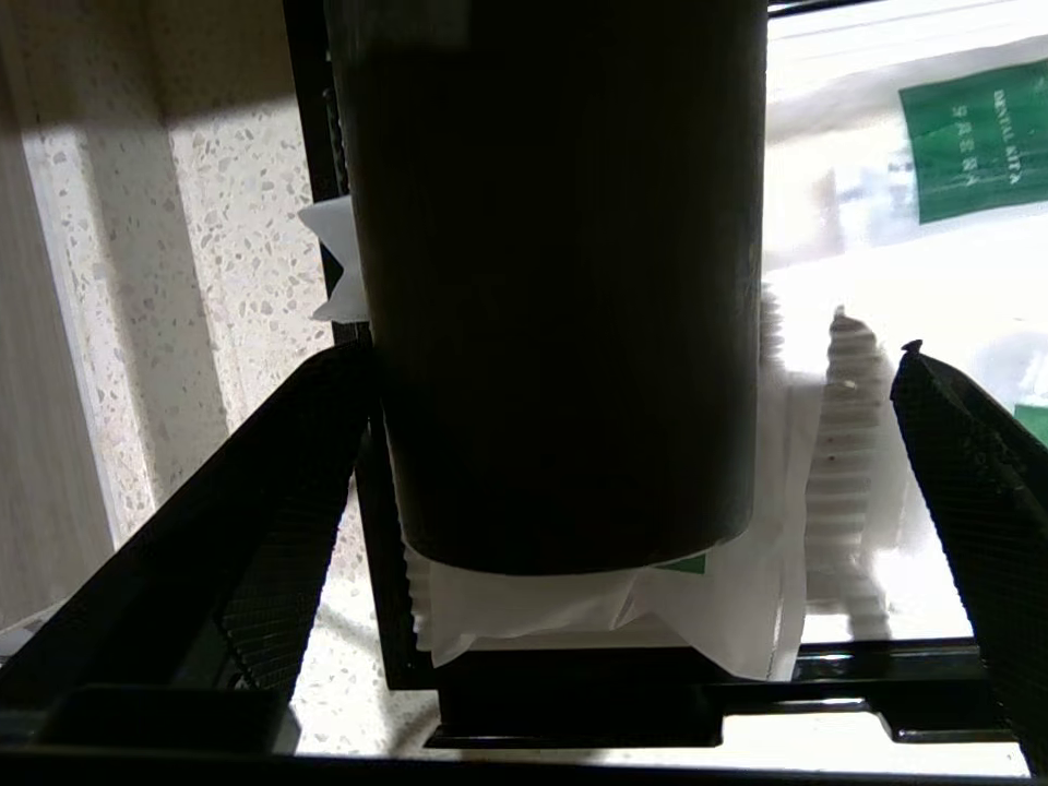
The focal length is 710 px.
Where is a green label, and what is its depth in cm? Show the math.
Location: (985, 118)
Endpoints: (976, 75), (1000, 207)
Span in pixels = √((1000 - 976)² + (207 - 75)²) = 134 px
Actual span ≈ 2.9 cm
Depth = focal length × actual span / span in pixels = 710 × 2.9 / 134 = 15.4 cm
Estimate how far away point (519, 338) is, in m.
0.107
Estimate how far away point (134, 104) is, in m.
0.233
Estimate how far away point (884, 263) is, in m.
0.157
